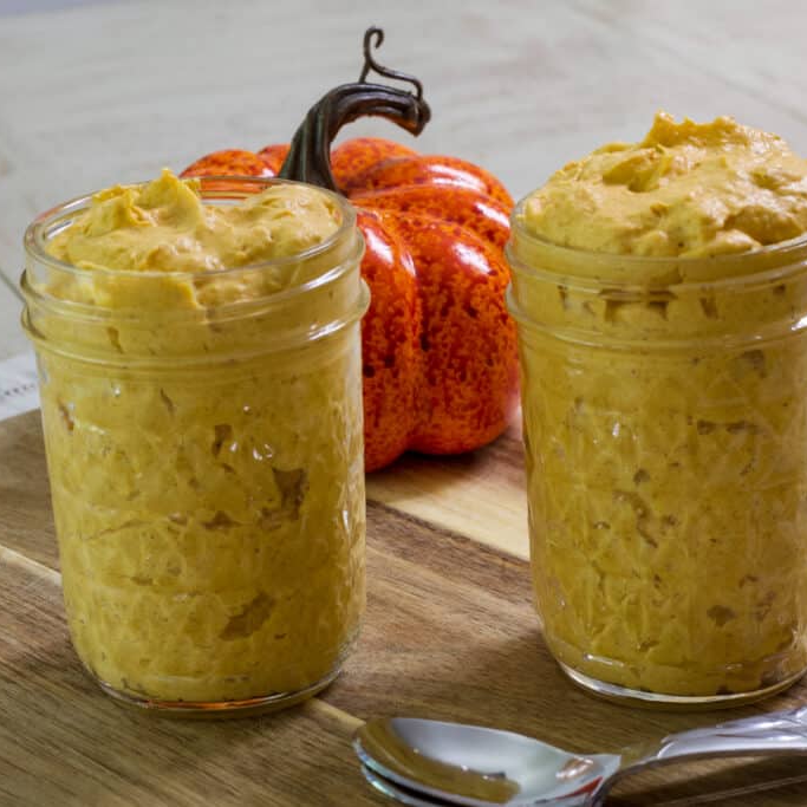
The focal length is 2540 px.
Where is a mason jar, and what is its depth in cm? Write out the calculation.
Position in the image: (207, 464)
Opposite edges: (203, 182), (225, 711)
Apparent size = sqrt((225 - 203)^2 + (711 - 182)^2) = 529 px
Actual size: about 10.7 cm
Depth = focal length * actual size / apparent size = 2540 * 10.7 / 529 = 51.4 cm
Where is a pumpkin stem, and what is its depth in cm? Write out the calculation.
Position in the image: (349, 111)
Opposite edges: (279, 175), (407, 72)
Apparent size = sqrt((407 - 279)^2 + (175 - 72)^2) = 164 px
Actual size: about 4.2 cm
Depth = focal length * actual size / apparent size = 2540 * 4.2 / 164 = 65.0 cm
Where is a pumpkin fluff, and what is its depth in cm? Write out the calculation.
Position in the image: (681, 409)
Opposite edges: (681, 695), (685, 123)
Apparent size = sqrt((685 - 681)^2 + (695 - 123)^2) = 572 px
Actual size: about 11.4 cm
Depth = focal length * actual size / apparent size = 2540 * 11.4 / 572 = 50.6 cm
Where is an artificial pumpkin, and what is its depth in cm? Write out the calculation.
Position in the image: (411, 268)
Opposite edges: (364, 40), (476, 447)
Apparent size = sqrt((476 - 364)^2 + (447 - 40)^2) = 422 px
Actual size: about 11.1 cm
Depth = focal length * actual size / apparent size = 2540 * 11.1 / 422 = 66.8 cm
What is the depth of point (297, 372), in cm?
50.7
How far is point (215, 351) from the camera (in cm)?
49.5
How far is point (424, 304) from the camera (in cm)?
66.7
